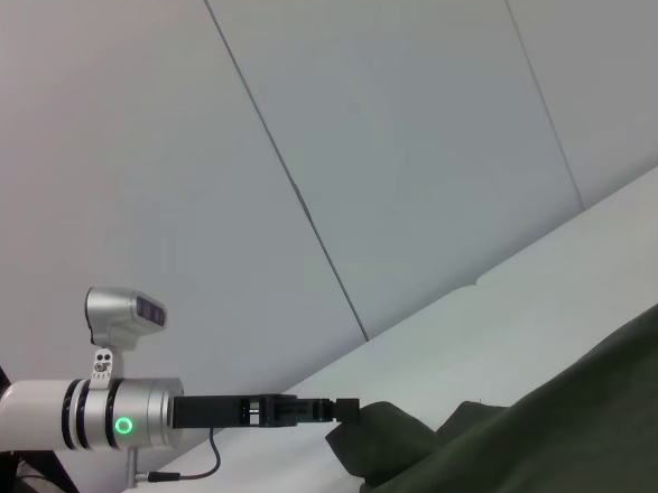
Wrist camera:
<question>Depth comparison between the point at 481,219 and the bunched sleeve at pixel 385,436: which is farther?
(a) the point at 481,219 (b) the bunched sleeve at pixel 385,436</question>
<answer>a</answer>
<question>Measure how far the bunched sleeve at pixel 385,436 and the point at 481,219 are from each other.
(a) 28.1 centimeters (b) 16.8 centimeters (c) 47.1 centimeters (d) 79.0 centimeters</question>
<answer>c</answer>
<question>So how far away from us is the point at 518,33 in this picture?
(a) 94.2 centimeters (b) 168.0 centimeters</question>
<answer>a</answer>
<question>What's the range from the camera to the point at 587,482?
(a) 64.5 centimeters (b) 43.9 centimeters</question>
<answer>b</answer>
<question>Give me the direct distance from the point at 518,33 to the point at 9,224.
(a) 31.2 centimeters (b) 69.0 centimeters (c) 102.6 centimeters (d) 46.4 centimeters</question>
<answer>b</answer>
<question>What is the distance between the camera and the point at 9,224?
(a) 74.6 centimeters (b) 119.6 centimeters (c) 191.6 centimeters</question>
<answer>a</answer>
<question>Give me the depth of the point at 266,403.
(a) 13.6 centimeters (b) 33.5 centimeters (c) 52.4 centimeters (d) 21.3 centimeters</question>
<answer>c</answer>
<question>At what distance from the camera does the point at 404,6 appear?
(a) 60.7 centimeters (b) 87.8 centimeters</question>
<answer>b</answer>
